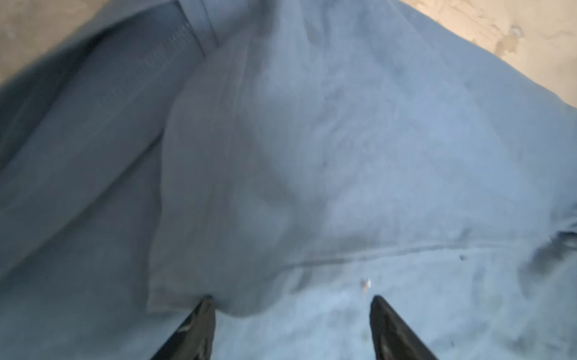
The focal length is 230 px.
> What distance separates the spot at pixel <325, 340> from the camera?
13.1 centimeters
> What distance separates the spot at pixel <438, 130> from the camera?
15.6 centimeters
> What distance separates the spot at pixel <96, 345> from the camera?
9.6 centimeters
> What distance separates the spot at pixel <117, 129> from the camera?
9.5 centimeters
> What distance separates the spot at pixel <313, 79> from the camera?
12.2 centimeters
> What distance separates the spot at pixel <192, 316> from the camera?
8.2 centimeters
